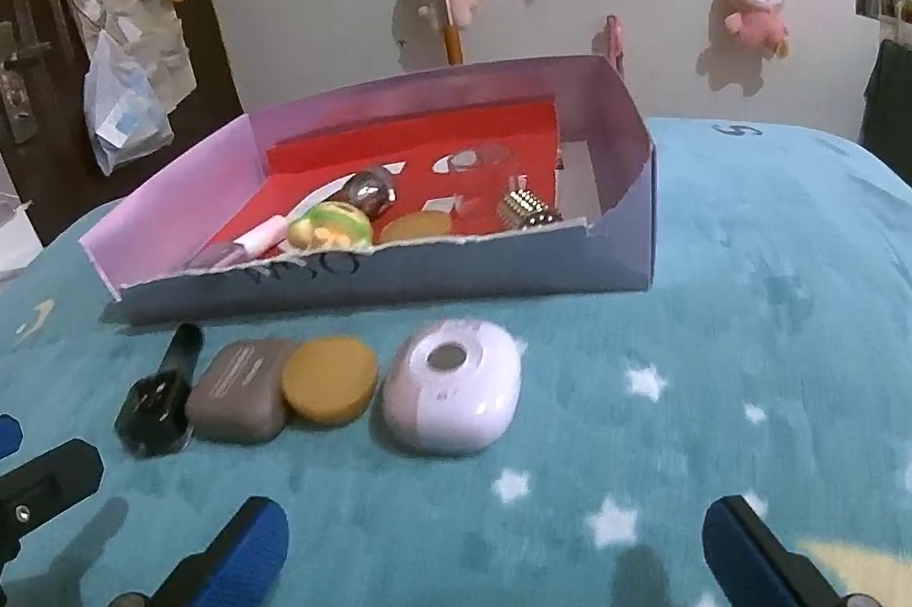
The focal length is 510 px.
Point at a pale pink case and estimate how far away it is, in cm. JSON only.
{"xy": [453, 385], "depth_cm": 16.0}
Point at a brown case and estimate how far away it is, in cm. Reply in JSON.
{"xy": [243, 398], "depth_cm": 17.7}
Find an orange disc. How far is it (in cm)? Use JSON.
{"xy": [330, 380], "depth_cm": 18.0}
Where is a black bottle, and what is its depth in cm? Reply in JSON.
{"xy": [160, 398], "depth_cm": 18.1}
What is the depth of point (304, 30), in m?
1.088
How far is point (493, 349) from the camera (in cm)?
17.0
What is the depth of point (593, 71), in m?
0.336
